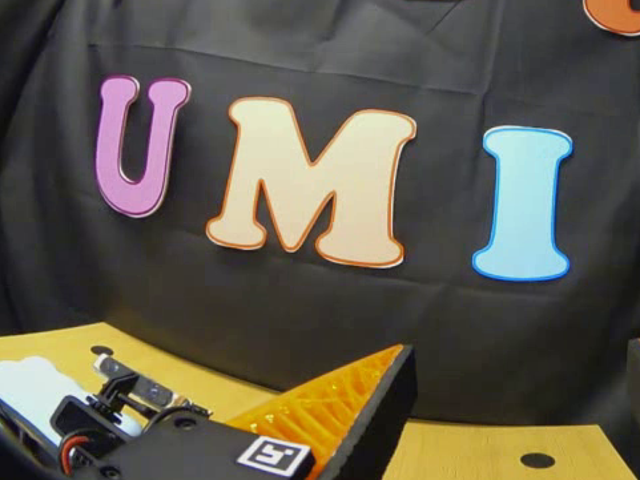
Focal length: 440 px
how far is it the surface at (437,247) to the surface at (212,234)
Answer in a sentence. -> The 3D distance between the surface at (437,247) and the surface at (212,234) comes to 16 in.
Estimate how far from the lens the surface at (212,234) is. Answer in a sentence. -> The camera sees the surface at (212,234) at a depth of 31 in.
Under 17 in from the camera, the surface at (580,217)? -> No
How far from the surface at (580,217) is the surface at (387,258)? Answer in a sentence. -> The vector from the surface at (387,258) to the surface at (580,217) has a length of 14 in.
